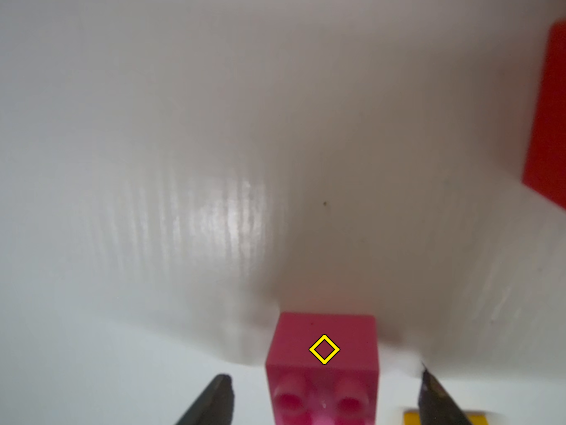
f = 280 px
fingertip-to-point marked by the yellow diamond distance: 2 cm
